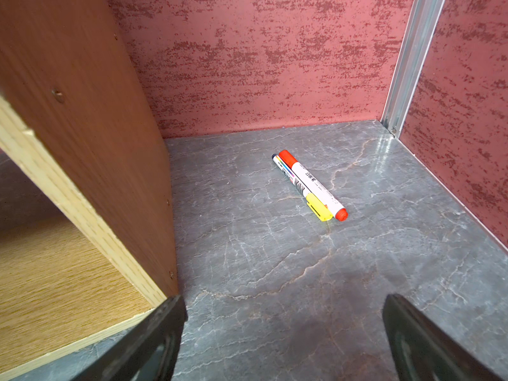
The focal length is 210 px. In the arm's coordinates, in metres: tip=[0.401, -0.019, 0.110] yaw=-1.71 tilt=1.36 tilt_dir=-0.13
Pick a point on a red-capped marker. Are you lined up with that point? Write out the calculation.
Red-capped marker: at (315, 187)
Going straight down, the gripper lands at: (289, 373)
Error right in the image ~ 0.038 m
Error up in the image ~ 0.173 m
Image right, in the arm's axes = (cos(yaw), sin(yaw)) = (cos(-1.71), sin(-1.71)) = (-0.139, -0.990)
Image up, in the arm's axes = (-sin(yaw), cos(yaw)) = (0.990, -0.139)
Move = error right * image right + error up * image up = 0.038 * (-0.139, -0.990) + 0.173 * (0.990, -0.139) = (0.166, -0.062) m
Target = tip + move = (0.401, -0.019) + (0.166, -0.062) = (0.567, -0.081) m
Length of the move = sqrt(0.166**2 + (-0.062)**2) = 0.177 m
Lined up (within 0.02 m)? 0.177 >= 0.02, so no
